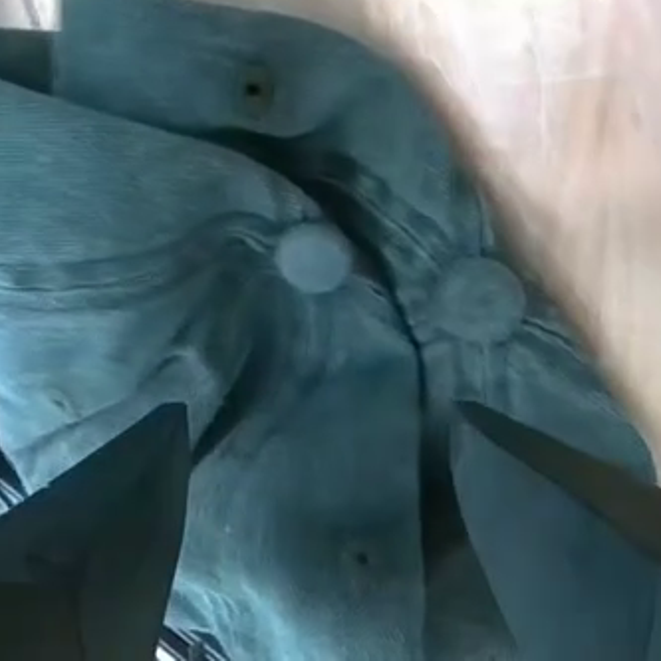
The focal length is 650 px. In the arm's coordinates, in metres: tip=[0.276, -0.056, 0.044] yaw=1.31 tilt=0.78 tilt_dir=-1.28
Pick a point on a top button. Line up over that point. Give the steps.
Top button: at (481, 302)
Where the gripper would land: (401, 330)
Offset right in the image ~ 0.011 m
Offset up in the image ~ 0.011 m
Image right, in the arm's axes = (cos(yaw), sin(yaw)) = (cos(1.31), sin(1.31)) = (0.258, 0.966)
Image up, in the arm's axes = (-sin(yaw), cos(yaw)) = (-0.966, 0.258)
Move = offset right * image right + offset up * image up = 0.011 * (0.258, 0.966) + 0.011 * (-0.966, 0.258) = (-0.008, 0.013) m
Target = tip + move = (0.276, -0.056) + (-0.008, 0.013) = (0.268, -0.043) m
Distance to move = sqrt((-0.008)**2 + 0.013**2) = 0.015 m
Lined up already (within 0.02 m)? 0.015 < 0.02, so yes
